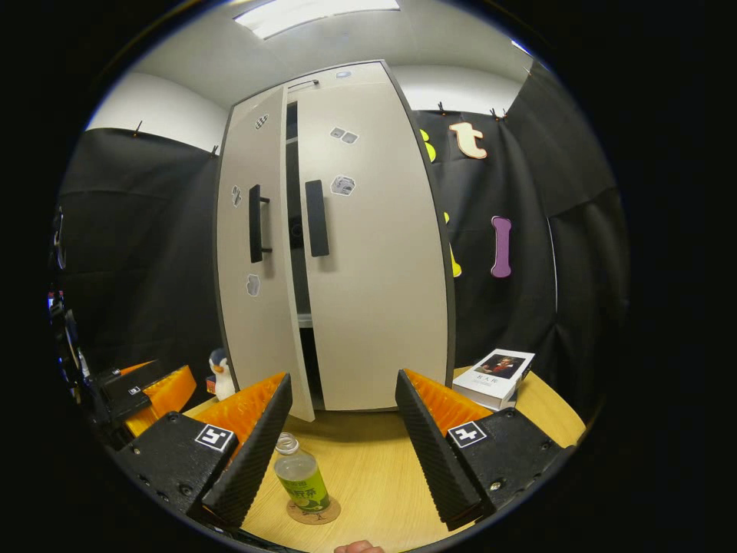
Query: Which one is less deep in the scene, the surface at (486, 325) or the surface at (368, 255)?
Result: The surface at (368, 255).
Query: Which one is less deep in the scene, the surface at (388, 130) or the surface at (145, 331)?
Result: The surface at (388, 130).
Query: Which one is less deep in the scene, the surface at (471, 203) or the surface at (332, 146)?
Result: The surface at (332, 146).
